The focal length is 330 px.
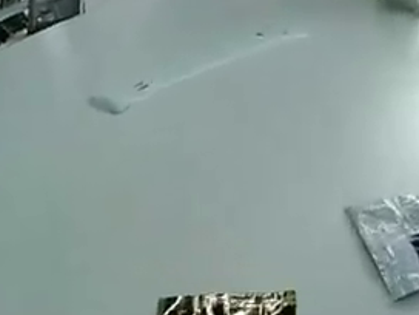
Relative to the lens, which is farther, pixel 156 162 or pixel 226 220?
pixel 156 162

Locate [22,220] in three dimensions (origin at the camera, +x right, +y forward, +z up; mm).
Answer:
(-124, 187, -35)

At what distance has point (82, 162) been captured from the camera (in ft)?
0.742

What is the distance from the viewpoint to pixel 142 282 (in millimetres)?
145

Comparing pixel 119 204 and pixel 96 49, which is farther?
pixel 96 49

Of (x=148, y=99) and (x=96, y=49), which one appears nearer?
(x=148, y=99)

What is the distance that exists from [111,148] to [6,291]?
0.408ft

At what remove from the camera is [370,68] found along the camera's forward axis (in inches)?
13.23

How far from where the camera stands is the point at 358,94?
280mm

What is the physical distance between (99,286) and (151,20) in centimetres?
50.7

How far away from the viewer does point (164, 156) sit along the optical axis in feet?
0.722

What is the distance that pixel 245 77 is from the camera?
311mm

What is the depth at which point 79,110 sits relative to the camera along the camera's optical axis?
293mm

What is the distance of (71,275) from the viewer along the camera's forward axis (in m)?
0.151

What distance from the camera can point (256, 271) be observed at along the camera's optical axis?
0.145 metres

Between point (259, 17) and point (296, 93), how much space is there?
11.53 inches

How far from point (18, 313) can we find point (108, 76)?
0.897 ft

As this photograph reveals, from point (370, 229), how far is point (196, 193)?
0.101 m

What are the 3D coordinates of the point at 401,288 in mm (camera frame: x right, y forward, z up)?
(92, 126, -58)

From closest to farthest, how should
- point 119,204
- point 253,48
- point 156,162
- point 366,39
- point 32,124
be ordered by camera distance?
point 119,204
point 156,162
point 32,124
point 253,48
point 366,39

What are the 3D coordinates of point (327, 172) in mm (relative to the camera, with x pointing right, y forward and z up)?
(74, 197, -7)

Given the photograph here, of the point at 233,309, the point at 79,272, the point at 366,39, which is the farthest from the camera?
the point at 366,39

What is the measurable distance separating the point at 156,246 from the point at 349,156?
13.9cm
